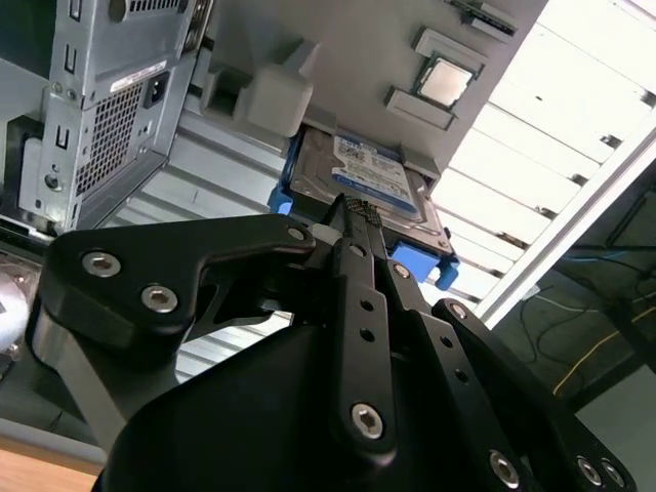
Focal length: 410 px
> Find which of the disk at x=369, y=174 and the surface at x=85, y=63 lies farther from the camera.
the disk at x=369, y=174
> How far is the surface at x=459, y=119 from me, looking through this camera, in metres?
0.336 m
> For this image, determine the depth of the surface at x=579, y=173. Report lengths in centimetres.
36.9 cm
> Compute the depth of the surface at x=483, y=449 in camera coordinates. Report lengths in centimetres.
6.6 cm
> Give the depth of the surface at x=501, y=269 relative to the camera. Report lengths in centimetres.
42.7 cm
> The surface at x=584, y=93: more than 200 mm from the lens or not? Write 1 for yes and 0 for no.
1
